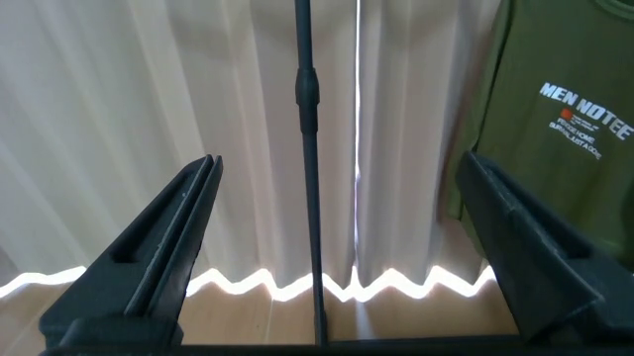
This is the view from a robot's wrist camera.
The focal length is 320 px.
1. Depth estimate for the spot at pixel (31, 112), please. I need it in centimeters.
Around 80.4 centimeters
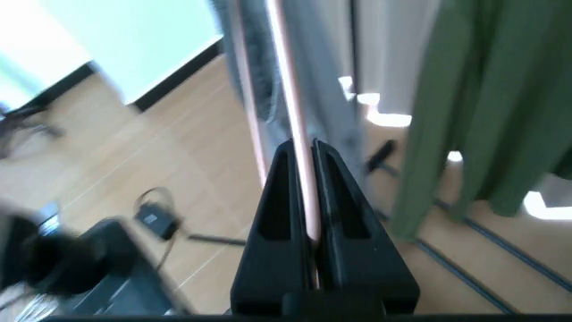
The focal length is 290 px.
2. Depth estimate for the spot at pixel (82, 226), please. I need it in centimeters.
Around 142.1 centimeters
